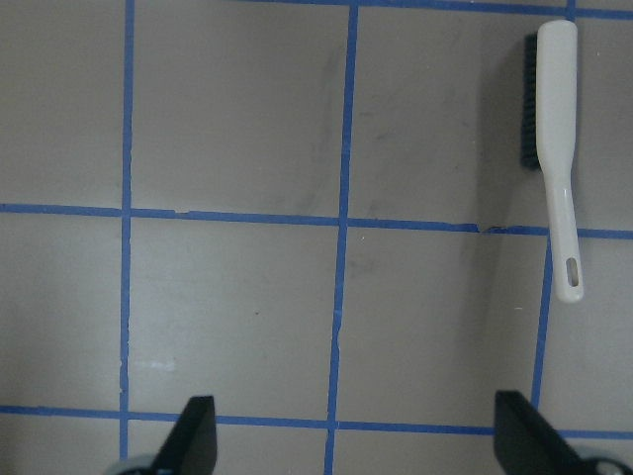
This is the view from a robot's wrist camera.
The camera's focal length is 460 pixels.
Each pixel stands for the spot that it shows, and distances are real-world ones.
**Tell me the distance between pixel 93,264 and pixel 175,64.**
24.4cm.

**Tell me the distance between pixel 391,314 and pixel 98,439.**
37.9cm.

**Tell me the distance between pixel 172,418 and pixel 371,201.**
34.6cm.

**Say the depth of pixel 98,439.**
54.3cm.

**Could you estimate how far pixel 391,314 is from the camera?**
52.9cm.

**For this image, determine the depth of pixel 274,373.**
53.6cm.

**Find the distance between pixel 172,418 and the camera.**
54.1cm.

